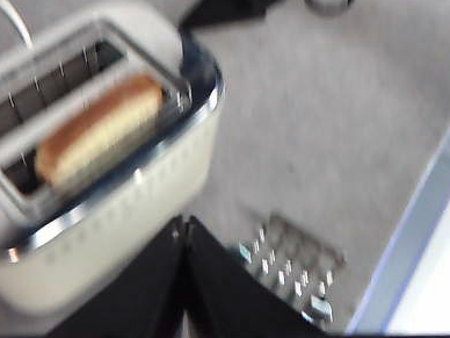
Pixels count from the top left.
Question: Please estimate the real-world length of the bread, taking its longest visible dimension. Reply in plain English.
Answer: I'd say 116 mm.

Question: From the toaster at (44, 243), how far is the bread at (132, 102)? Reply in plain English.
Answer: Around 117 mm, point to point.

